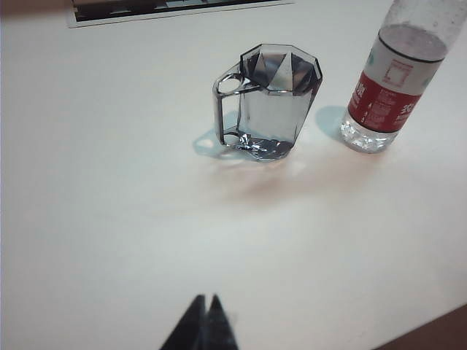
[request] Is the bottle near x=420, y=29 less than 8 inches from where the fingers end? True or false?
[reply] false
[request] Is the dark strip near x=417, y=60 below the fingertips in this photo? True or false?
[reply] false
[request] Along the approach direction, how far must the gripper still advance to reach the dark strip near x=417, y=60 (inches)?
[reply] about 10.0 inches
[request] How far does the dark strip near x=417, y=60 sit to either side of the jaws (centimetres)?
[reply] right 16.9 centimetres
